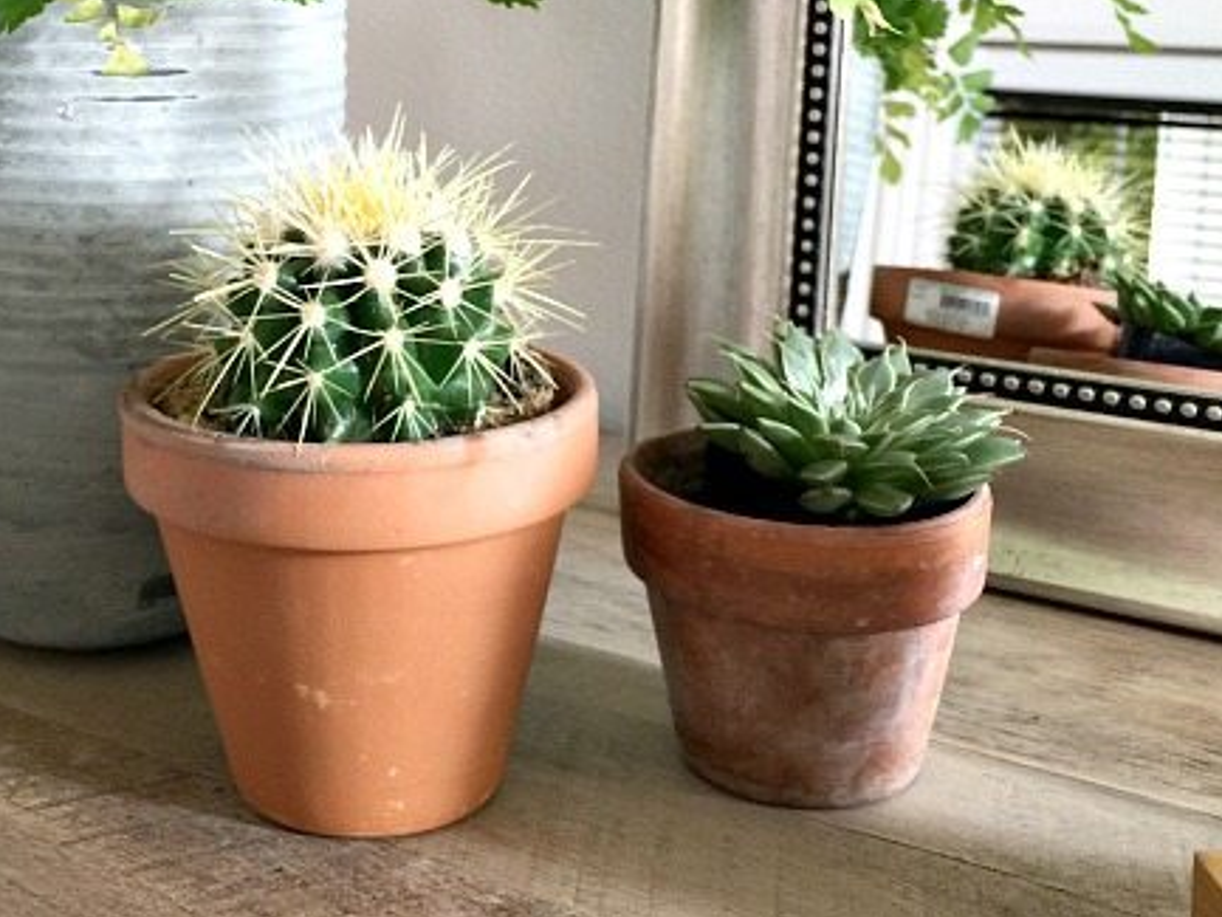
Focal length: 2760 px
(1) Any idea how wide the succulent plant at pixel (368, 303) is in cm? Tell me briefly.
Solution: Close to 9.0 cm.
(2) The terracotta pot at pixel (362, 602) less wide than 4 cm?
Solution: nope
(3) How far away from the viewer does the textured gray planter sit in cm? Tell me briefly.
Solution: 72.2 cm, roughly.
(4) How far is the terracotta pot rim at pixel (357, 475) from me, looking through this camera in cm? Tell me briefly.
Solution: Around 63.3 cm.
